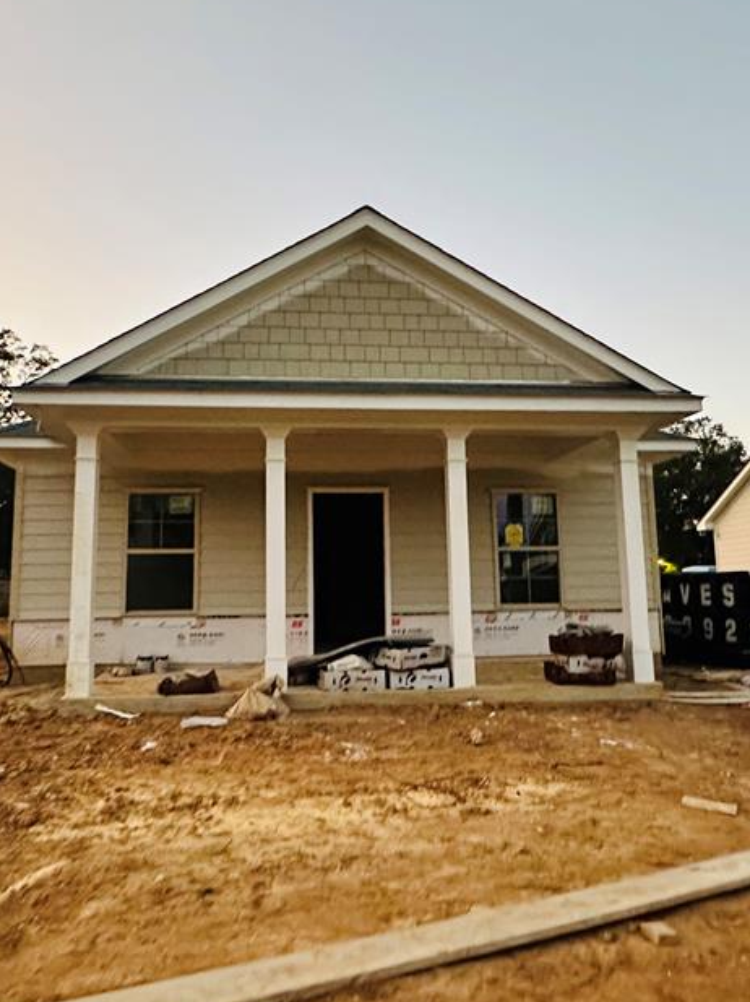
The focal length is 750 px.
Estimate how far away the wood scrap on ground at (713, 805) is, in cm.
469.5
